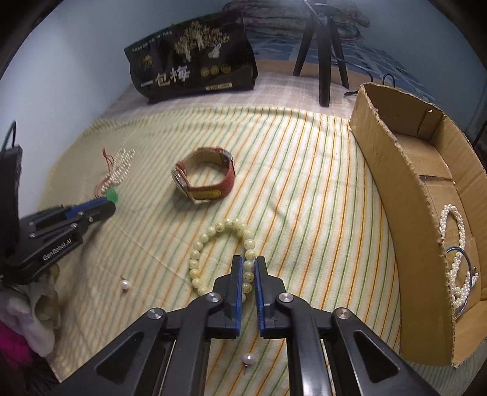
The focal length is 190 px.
Question: Planning a pinch grasp: is the watch narrower than the 1 inch finger gap? Yes or no?
Answer: no

Question: The black bag at column 203, row 54 or the watch: which one is farther away from the camera?
Answer: black bag

Question: Report the point-to-point distance between the striped blanket at column 305, row 189 and the watch at column 217, row 156. Report lengths in inches. Leave out the unit.
Answer: 3.5

